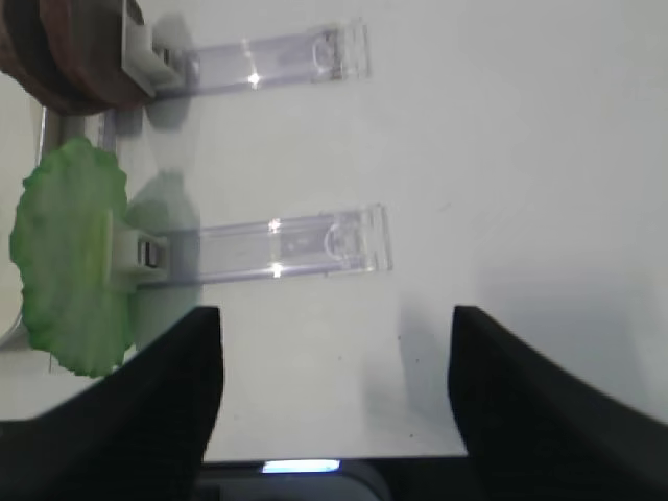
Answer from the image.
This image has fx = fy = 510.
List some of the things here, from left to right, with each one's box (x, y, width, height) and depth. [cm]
- brown toy meat patty: [0, 0, 109, 115]; 25.8 cm
- green lettuce leaf: [10, 139, 123, 238]; 22.2 cm
- brown toy meat patty: [40, 0, 109, 109]; 25.8 cm
- clear plastic strip: [140, 206, 251, 81]; 29.0 cm
- clear plastic strip: [157, 20, 214, 79]; 32.4 cm

